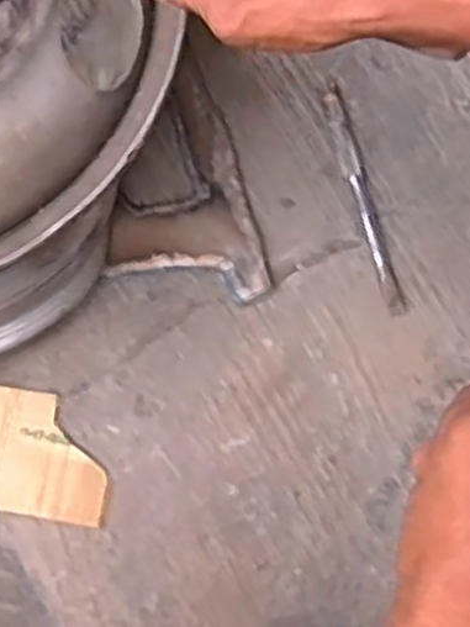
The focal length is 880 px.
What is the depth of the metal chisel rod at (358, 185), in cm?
71.0
